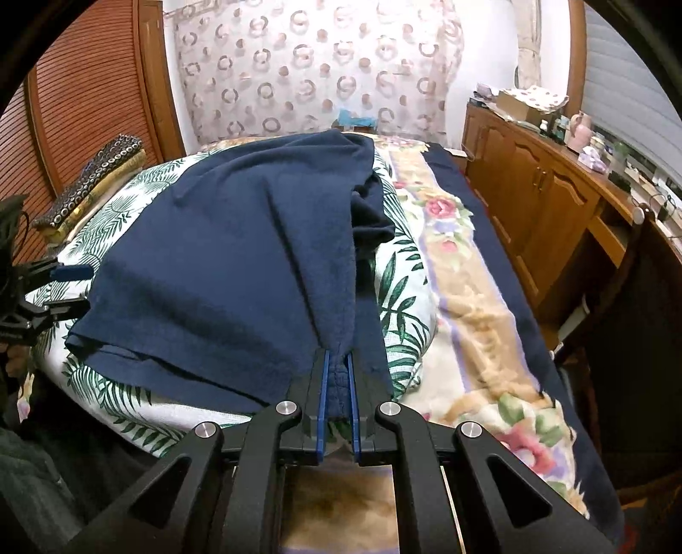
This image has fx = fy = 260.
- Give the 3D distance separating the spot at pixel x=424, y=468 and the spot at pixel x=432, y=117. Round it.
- ~209cm.
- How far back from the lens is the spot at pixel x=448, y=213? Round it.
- ~68cm.
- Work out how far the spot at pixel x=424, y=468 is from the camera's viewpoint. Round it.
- ~5cm.
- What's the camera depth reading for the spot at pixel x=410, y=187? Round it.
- ~78cm.
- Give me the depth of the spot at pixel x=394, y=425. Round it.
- ~7cm.
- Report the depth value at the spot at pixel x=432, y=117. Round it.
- ~155cm.
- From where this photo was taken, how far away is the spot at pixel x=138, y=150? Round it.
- ~36cm.
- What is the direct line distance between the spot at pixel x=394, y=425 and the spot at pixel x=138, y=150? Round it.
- ~62cm.
